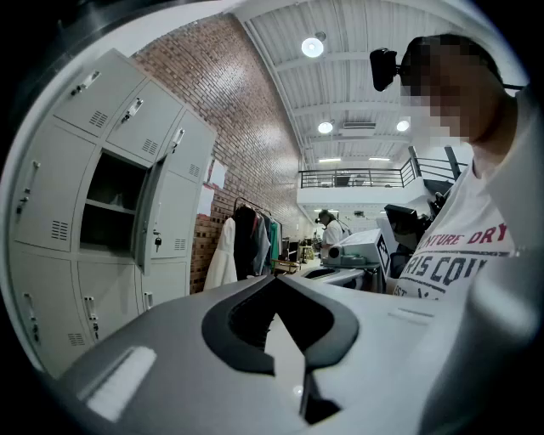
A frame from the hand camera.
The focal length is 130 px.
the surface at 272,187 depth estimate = 2904 mm
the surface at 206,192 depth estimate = 1312 mm
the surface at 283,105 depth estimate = 3383 mm
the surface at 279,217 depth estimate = 3349 mm
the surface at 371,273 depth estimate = 140 mm
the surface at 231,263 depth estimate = 1217 mm
